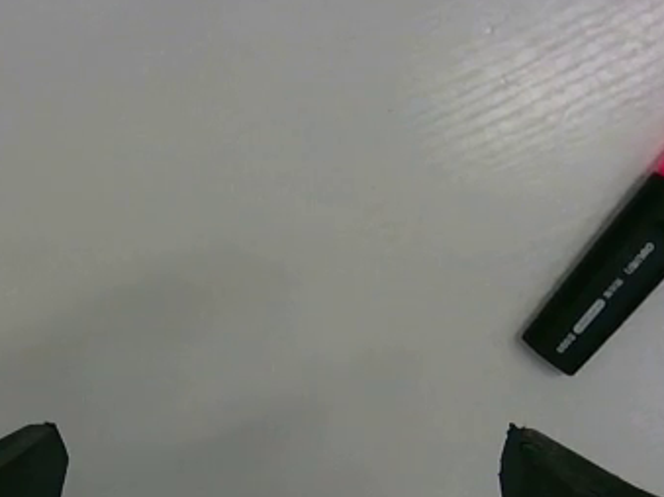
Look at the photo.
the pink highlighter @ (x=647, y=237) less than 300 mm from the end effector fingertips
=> yes
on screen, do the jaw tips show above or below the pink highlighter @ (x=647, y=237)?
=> below
